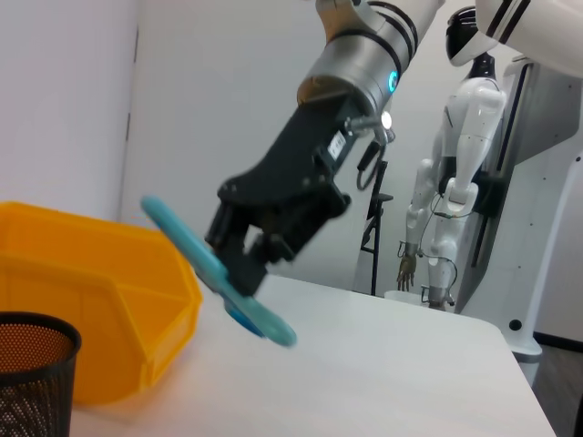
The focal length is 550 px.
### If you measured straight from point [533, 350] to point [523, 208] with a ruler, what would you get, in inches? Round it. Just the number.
22

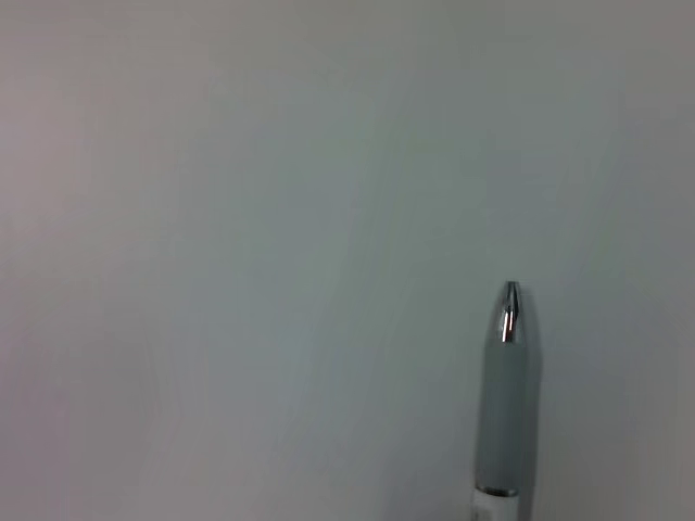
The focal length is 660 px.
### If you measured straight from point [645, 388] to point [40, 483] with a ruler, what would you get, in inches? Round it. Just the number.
7

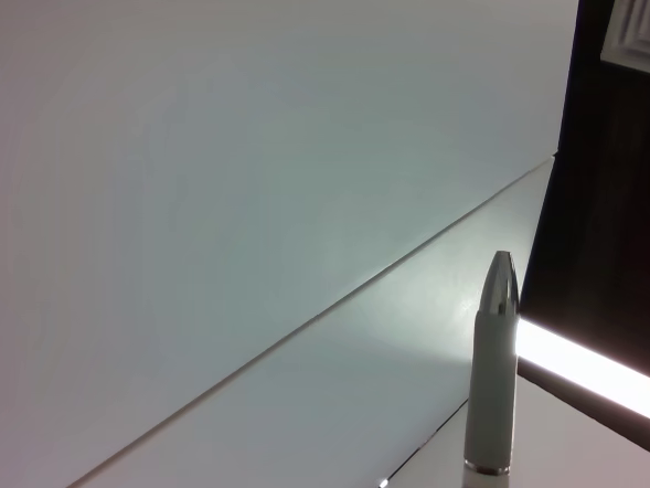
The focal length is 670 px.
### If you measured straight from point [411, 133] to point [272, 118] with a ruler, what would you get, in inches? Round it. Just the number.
8

